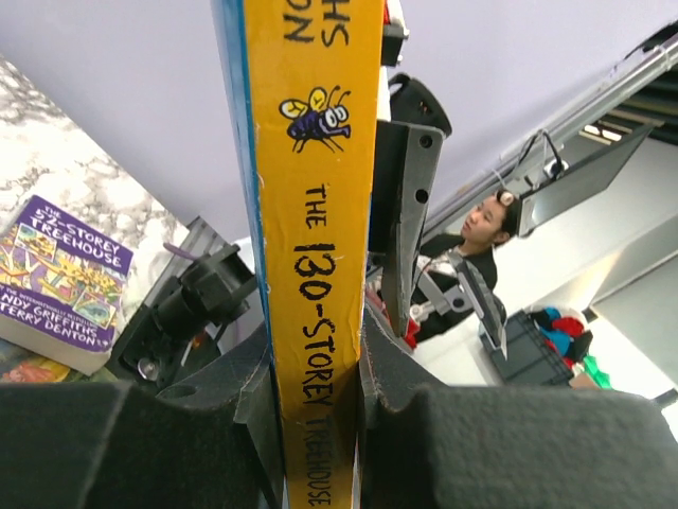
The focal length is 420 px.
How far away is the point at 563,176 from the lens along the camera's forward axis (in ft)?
2.08

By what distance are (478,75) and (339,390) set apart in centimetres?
75.8

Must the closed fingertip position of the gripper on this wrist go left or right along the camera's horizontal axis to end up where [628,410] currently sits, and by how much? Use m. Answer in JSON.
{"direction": "right", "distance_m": 0.030}

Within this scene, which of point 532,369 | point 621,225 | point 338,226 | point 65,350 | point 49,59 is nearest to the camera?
point 338,226

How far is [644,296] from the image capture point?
106.60 inches

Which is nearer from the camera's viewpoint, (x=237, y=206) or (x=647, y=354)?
(x=237, y=206)

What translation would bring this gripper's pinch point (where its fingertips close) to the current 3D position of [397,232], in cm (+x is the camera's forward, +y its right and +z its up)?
(7.7, 3.7, 3.3)

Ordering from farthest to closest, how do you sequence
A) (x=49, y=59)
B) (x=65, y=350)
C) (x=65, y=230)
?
1. (x=49, y=59)
2. (x=65, y=230)
3. (x=65, y=350)

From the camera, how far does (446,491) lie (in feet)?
0.11

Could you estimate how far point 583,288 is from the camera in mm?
2859

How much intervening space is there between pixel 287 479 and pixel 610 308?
10.715ft

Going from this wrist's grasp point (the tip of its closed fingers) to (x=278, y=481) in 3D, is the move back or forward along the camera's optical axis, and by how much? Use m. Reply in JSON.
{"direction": "back", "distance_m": 0.041}

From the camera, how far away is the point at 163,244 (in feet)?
2.24

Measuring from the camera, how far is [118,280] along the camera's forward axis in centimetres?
51.0

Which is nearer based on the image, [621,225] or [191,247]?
[191,247]

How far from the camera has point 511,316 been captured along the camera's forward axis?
8.937ft

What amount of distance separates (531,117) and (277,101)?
82.4 centimetres

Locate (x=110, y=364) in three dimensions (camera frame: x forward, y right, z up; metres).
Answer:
(0.459, -0.259, -0.116)

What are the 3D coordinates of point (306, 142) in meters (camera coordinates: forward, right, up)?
(0.069, -0.006, 0.019)

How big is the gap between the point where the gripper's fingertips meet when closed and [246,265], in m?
0.40

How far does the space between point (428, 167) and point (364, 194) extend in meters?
0.18

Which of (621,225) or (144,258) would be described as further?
(621,225)

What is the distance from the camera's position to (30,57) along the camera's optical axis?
2.189ft

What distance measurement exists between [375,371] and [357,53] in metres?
0.06

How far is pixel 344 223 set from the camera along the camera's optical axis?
77 mm

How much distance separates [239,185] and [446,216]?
16.00 inches

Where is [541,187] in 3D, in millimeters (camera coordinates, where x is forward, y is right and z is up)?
(635, 307, 112)
